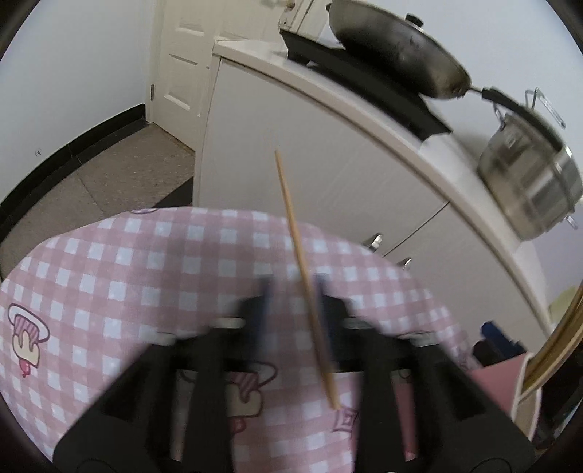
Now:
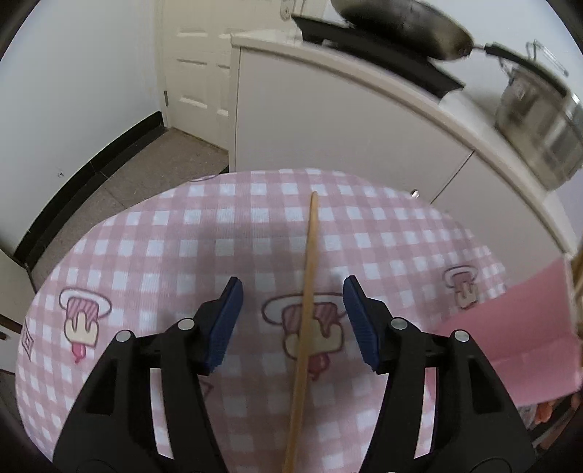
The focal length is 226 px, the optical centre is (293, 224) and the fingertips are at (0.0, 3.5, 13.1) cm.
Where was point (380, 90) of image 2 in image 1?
[358, 126]
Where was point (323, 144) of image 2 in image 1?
[289, 174]
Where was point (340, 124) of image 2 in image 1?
[309, 156]
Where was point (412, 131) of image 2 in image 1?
[384, 174]
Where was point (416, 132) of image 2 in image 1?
[389, 175]
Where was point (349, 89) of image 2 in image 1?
[326, 119]
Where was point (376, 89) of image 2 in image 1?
[354, 124]
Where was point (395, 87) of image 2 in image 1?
[375, 124]
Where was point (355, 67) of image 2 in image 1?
[334, 97]
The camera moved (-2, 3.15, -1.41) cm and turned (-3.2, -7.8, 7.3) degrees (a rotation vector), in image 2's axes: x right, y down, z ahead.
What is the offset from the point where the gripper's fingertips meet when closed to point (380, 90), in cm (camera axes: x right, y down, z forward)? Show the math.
Same point in image 1: (358, 126)
Lens distortion: too large to triangulate
Depth by eye ≈ 23.6 cm
Right of the camera ≈ 11.1 cm
Down from the camera ≈ -17.1 cm
From the fingertips = (right, down, depth) − fingertips = (11.1, -17.1, 23.6) − (0.0, 3.5, 13.1) = (11.1, -20.6, 10.5) cm
Is that point where the fingertips would close? no
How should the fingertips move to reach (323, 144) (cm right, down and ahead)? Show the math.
Same point in image 1: (289, 174)
Lens distortion: too large to triangulate
Depth by eye ≈ 33.8 cm
Right of the camera ≈ 4.7 cm
Down from the camera ≈ -12.6 cm
From the fingertips = (right, down, depth) − fingertips = (4.7, -12.6, 33.8) − (0.0, 3.5, 13.1) = (4.7, -16.1, 20.7) cm
Is that point where the fingertips would close? no
